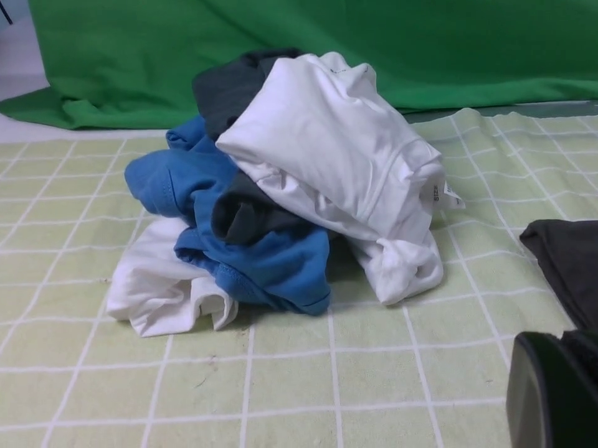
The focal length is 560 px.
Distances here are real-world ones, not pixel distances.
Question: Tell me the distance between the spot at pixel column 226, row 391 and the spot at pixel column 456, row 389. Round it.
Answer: About 0.12 meters

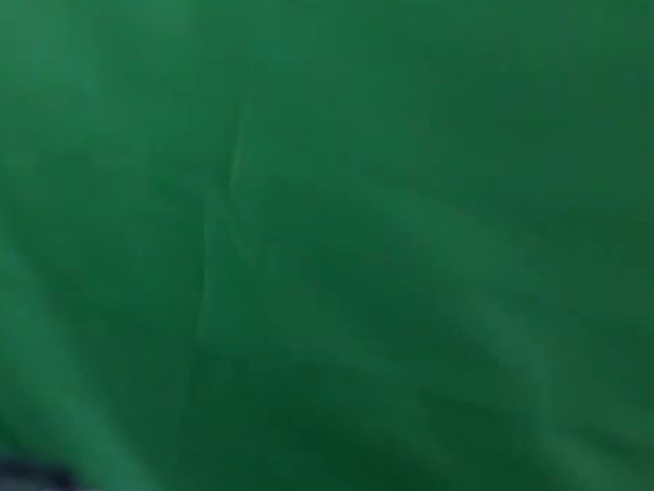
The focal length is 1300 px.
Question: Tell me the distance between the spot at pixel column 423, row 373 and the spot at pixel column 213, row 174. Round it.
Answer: About 0.16 meters

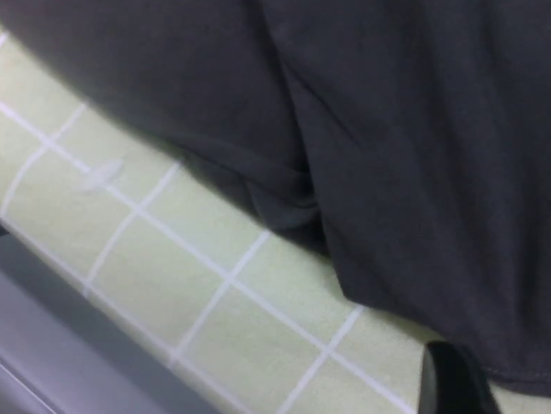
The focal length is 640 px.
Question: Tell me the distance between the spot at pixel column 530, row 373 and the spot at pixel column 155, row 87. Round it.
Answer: About 0.19 meters

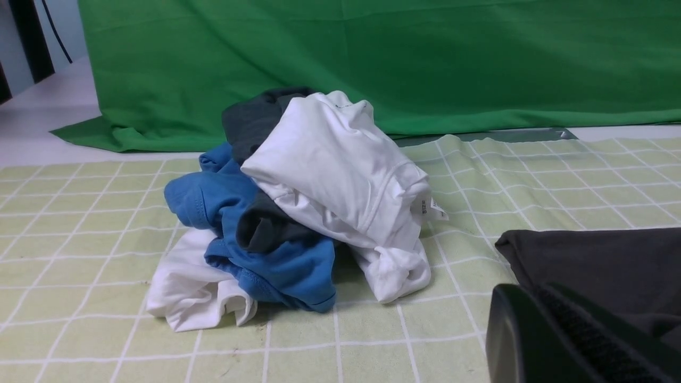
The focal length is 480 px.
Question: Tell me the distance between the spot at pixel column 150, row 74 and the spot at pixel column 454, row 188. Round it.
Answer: About 0.44 meters

